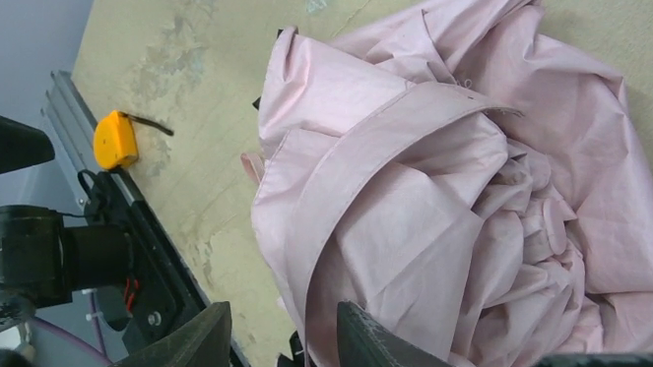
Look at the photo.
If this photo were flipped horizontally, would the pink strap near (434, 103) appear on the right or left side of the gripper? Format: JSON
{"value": "left"}
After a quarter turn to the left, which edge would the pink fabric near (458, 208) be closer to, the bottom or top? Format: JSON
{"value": "top"}
